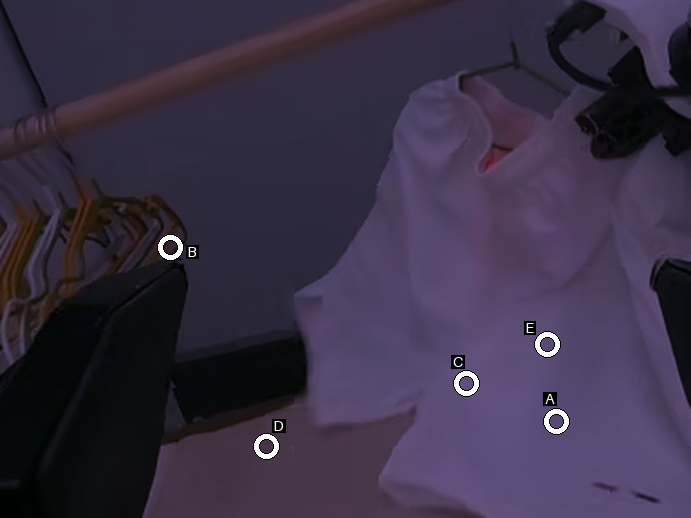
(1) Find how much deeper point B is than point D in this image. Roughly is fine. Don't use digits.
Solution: One hundred seventy-six millimetres
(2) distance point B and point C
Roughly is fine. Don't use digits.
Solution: Three hundred seventy-three millimetres
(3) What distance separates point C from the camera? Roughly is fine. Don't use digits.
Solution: Five hundred twenty-nine millimetres
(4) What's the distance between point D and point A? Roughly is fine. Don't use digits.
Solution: Two hundred thirty-seven millimetres
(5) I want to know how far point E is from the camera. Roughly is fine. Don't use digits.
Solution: Five hundred six millimetres
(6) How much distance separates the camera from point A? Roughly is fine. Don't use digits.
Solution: Four hundred seventy-two millimetres
